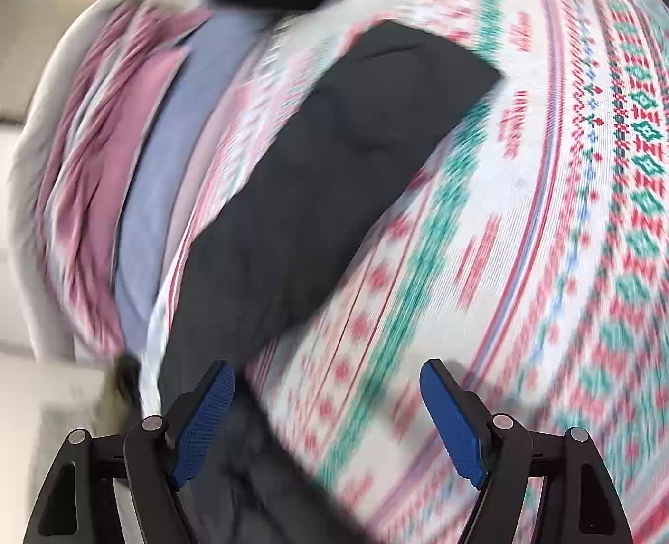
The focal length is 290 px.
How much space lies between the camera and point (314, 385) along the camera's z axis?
0.167 metres

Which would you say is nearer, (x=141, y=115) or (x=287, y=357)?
(x=287, y=357)

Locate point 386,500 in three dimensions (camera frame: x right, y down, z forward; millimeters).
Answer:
(27, 113, 112)

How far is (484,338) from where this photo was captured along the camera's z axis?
0.101m

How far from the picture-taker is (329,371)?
15.9cm

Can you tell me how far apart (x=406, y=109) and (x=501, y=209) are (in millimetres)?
79

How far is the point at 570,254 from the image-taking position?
0.081 m

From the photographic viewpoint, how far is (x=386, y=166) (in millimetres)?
151

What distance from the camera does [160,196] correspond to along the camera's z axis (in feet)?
1.706

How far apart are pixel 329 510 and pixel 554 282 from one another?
0.167 meters

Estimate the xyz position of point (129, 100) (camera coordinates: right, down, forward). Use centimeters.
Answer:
(-39.3, -33.9, 39.0)

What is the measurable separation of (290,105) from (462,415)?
29.9 centimetres

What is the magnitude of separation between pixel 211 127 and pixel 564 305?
0.617 metres

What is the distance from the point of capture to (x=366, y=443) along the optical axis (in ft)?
0.427

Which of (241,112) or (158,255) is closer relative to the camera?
(241,112)

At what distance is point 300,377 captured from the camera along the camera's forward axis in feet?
0.584

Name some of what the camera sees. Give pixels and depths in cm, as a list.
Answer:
- bedspread [564,236]: 8.4 cm
